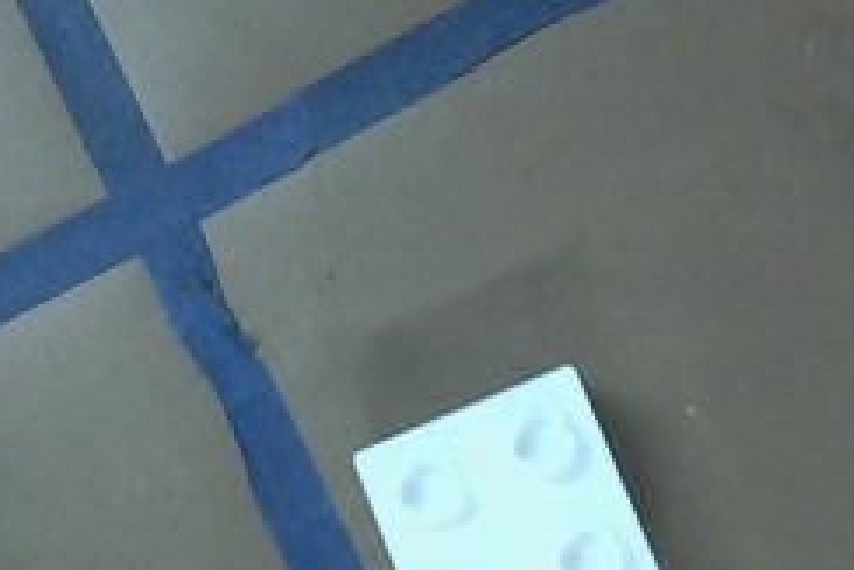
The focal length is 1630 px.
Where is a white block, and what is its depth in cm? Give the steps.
Pixel: (505, 512)
Opposite edges: (397, 567), (618, 479)
Apparent span = √((618 − 397)² + (567 − 479)²) = 238 px
Actual span ≈ 3.1 cm
Depth = focal length × actual span ÷ apparent span = 1630 × 3.1 ÷ 238 = 21.2 cm
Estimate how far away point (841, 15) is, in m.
0.23
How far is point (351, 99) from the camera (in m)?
0.24
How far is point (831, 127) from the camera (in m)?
0.23
